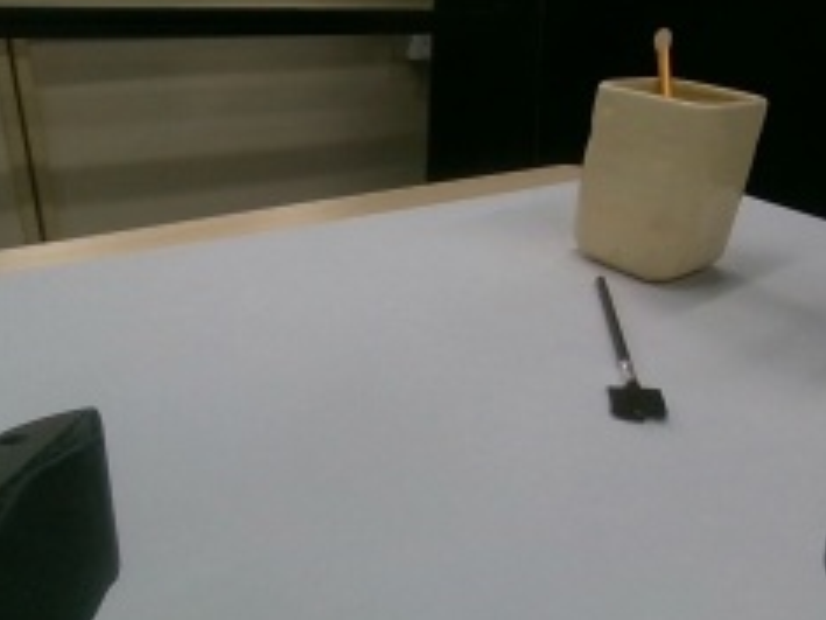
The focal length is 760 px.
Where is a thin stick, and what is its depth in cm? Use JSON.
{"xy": [666, 78], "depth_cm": 47.6}
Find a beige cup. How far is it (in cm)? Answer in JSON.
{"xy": [670, 148], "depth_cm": 43.7}
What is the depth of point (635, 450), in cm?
32.1
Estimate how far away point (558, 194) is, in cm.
64.2
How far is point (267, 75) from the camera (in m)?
1.609
